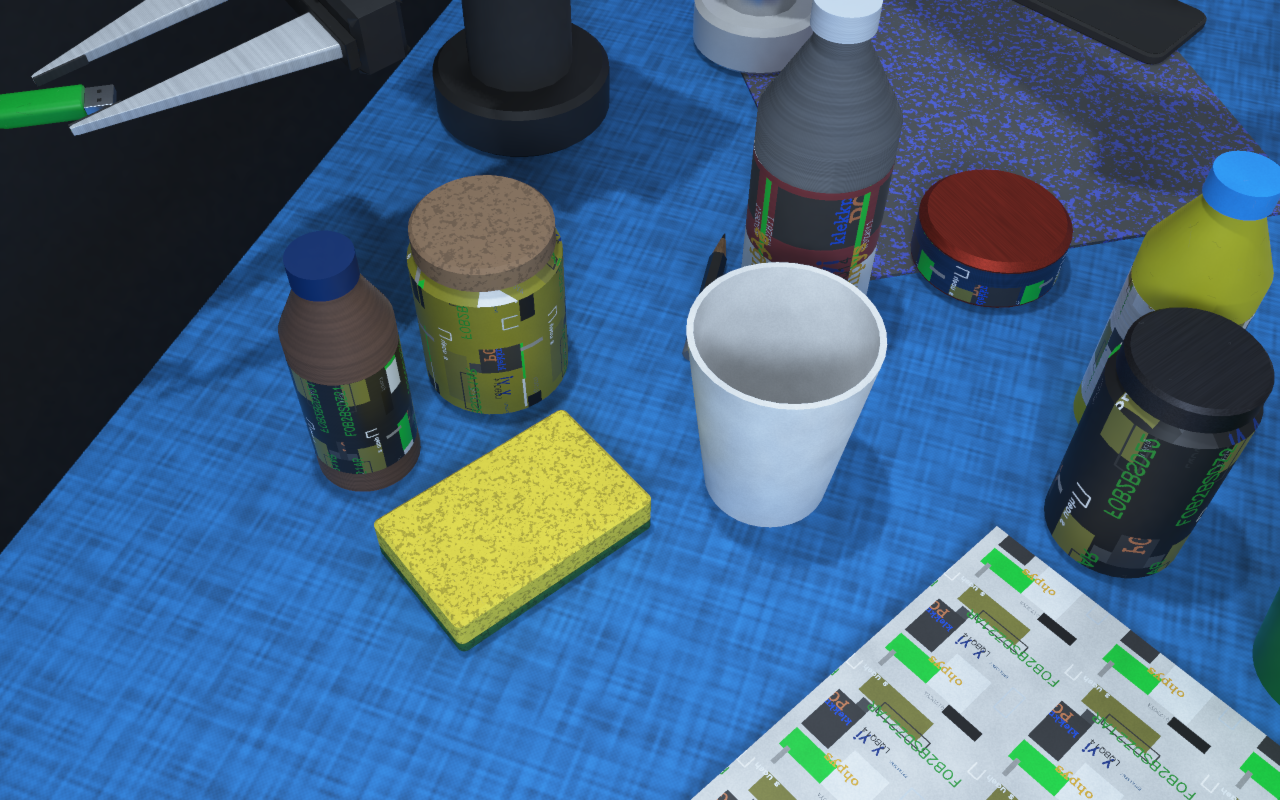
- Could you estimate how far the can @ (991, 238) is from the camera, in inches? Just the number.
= 26.8
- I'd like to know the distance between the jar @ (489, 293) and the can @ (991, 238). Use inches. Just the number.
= 11.2
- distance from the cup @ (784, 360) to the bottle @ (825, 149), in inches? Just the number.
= 4.1
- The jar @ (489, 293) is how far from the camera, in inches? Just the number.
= 22.7
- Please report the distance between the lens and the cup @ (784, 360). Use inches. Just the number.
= 23.8
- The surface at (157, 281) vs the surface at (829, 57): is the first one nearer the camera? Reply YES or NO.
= NO
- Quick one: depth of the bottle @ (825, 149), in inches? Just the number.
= 22.1
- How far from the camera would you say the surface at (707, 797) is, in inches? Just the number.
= 19.9
